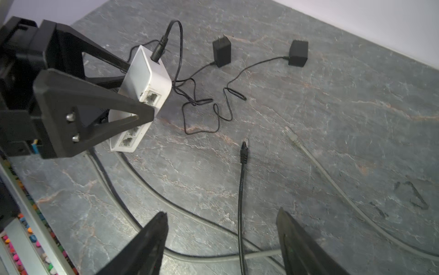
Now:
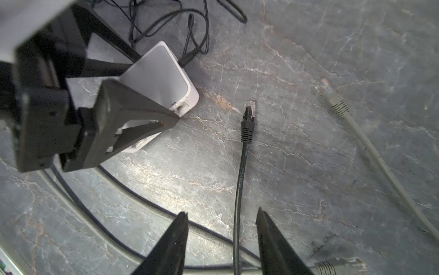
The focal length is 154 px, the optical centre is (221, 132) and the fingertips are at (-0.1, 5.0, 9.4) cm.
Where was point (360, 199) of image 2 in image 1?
[319, 199]
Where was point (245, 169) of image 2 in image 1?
[243, 181]
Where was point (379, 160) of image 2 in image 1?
[325, 174]
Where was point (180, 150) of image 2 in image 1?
[201, 169]
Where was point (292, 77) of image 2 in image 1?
[268, 125]
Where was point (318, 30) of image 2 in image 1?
[280, 101]
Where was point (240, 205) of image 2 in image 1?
[241, 206]
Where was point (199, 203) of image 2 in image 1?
[213, 206]
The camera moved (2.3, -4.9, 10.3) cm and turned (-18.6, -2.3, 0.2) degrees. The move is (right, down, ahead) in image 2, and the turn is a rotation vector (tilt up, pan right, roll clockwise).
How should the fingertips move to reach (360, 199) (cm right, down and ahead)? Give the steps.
Match in image 1: (319, 199)
Lens distortion: small
Corrected for the turn = (319, 199) rotated by (18.6, 2.3, -0.2) degrees = (320, 146)
Disparity in y = 146 - 199 = -53 px
Pixels from centre = 146 - 132 = 14 px
Depth = (focal length · move down - pixels from centre · move ahead) / disparity = (154 · (-4.9) - 14 · 10.3) / (-53) = (-754.6 - 144.2) / (-53) = -898.8 / (-53) = 17.0 cm
Right of the camera ≈ 15.3 cm
Down from the camera ≈ 6.9 cm
Offset = (right, down, depth) - fingertips = (15.3, 6.9, 17.0) - (-0.1, 5.0, 9.4) = (15.4, 1.9, 7.6) cm
Would the fingertips close on that exact spot? no
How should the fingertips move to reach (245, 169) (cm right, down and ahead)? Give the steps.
Match in image 1: (243, 181)
Lens distortion: small
Corrected for the turn = (243, 181) rotated by (18.6, 2.3, -0.2) degrees = (248, 129)
Disparity in y = 129 - 169 = -40 px
Pixels from centre = 129 - 132 = -3 px
Depth = (focal length · move down - pixels from centre · move ahead) / disparity = (154 · (-4.9) - (-3) · 10.3) / (-40) = (-754.6 - (-30.9)) / (-40) = -723.7 / (-40) = 18.1 cm
Right of the camera ≈ 2.8 cm
Down from the camera ≈ 4.1 cm
Offset = (right, down, depth) - fingertips = (2.8, 4.1, 18.1) - (-0.1, 5.0, 9.4) = (2.9, -0.9, 8.7) cm
Would the fingertips close on that exact spot? no
